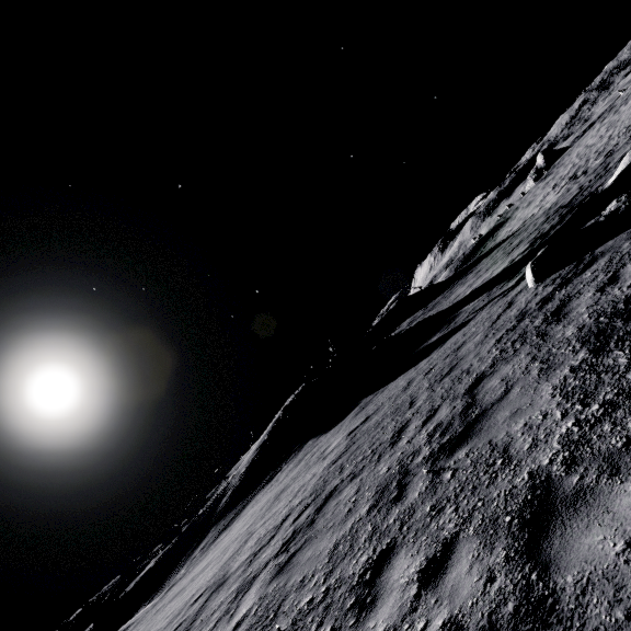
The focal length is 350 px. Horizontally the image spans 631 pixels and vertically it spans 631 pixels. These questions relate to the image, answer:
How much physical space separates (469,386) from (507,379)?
126cm

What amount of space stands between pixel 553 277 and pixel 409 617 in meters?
9.43

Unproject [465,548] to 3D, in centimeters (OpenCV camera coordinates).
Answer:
(146, 227, 345)

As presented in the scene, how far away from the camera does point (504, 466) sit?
4.06 m

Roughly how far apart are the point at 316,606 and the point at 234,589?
14.0 feet

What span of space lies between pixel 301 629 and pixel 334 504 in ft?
9.86

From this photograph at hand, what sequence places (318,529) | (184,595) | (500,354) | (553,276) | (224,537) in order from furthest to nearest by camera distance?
(224,537)
(184,595)
(553,276)
(500,354)
(318,529)

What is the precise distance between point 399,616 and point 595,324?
4818 millimetres

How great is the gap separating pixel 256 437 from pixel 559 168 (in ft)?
262

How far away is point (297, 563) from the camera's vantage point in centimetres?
629

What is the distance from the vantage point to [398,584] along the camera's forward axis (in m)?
3.77

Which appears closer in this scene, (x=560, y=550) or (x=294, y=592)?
(x=560, y=550)

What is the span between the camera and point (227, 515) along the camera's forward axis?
19011mm

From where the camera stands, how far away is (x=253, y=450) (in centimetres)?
2704

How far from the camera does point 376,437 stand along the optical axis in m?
9.40

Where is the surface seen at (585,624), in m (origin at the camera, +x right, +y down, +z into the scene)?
(1.63, 1.86, 2.13)

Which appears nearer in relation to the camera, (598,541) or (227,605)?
(598,541)

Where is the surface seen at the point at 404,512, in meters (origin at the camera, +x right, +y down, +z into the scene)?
(1.25, 2.74, 4.94)

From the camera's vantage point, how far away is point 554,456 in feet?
11.7

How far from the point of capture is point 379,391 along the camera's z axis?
15.2m

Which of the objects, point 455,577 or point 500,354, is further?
point 500,354

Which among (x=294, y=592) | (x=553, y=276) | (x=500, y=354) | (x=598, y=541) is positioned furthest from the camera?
(x=553, y=276)

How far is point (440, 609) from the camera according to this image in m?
3.06
